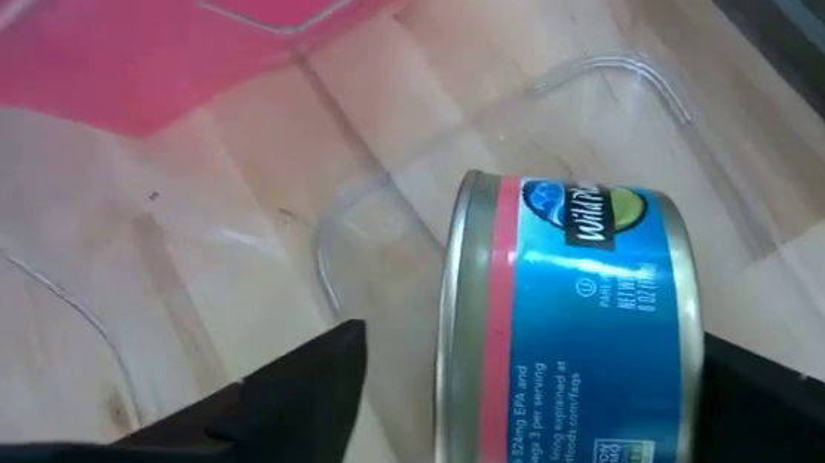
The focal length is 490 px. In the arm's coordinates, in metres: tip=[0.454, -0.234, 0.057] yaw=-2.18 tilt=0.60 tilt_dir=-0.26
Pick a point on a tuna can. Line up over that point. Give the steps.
Tuna can: at (572, 347)
Where the gripper would land: (518, 343)
Gap right in the picture ≈ 0.013 m
Gap up in the picture ≈ -0.002 m
Picture right, in the arm's axes = (cos(yaw), sin(yaw)) = (cos(-2.18), sin(-2.18)) = (-0.572, -0.820)
Picture up, in the arm's axes = (-sin(yaw), cos(yaw)) = (0.820, -0.572)
Move = gap right * picture right + gap up * picture up = 0.013 * (-0.572, -0.820) + (-0.002) * (0.820, -0.572) = (-0.009, -0.010) m
Target = tip + move = (0.454, -0.234) + (-0.009, -0.010) = (0.445, -0.244) m
Length of the move = sqrt((-0.009)^2 + (-0.010)^2) = 0.013 m
Lined up already (within 0.02 m)? 0.013 < 0.02, so yes
